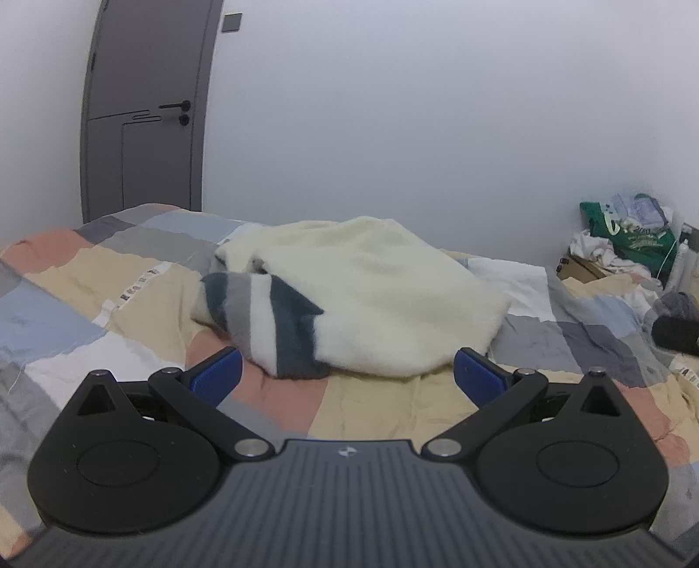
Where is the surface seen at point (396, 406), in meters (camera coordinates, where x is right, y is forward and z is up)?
(0.057, 0.373, -0.159)

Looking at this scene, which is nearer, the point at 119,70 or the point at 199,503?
the point at 199,503

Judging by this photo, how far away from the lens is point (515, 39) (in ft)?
3.16

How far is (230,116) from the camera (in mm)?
1296

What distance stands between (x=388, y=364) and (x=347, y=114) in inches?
44.32

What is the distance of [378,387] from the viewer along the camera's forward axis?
0.40 m

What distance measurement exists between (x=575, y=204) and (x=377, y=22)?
116.7 centimetres

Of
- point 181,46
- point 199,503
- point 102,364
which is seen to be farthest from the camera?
point 181,46

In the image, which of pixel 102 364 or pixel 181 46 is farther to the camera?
pixel 181 46

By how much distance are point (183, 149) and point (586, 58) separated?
195.9cm

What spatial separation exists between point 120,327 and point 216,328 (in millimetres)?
172

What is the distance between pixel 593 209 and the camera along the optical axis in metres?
1.11

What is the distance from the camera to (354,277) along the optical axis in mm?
588

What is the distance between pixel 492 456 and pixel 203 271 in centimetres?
63.7

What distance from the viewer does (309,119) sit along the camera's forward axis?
4.130 feet

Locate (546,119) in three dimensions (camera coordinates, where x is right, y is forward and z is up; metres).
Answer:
(0.833, 1.081, 0.659)

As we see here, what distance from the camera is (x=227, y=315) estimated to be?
43.2cm

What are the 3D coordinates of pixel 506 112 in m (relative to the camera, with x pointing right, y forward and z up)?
(0.647, 1.110, 0.670)

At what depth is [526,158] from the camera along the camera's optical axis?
3.834ft

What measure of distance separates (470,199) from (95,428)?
1.40 metres

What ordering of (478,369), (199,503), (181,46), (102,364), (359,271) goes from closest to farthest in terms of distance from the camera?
(199,503), (478,369), (102,364), (359,271), (181,46)

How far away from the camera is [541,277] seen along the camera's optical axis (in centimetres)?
64.8
